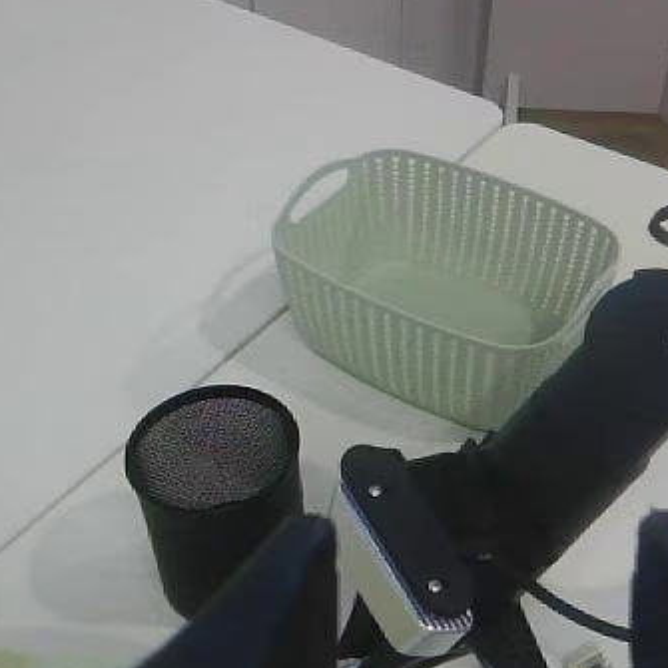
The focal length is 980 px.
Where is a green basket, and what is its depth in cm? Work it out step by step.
Position in the image: (437, 280)
Edges: (384, 392), (480, 172)
Size in pixels = √((480 - 384)² + (392 - 172)²) = 240 px
Actual size ≈ 17.2 cm
Distance = focal length × actual size / size in pixels = 980 × 17.2 / 240 = 70.2 cm
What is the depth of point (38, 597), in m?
0.530
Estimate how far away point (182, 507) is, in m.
0.465
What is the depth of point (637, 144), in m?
2.084
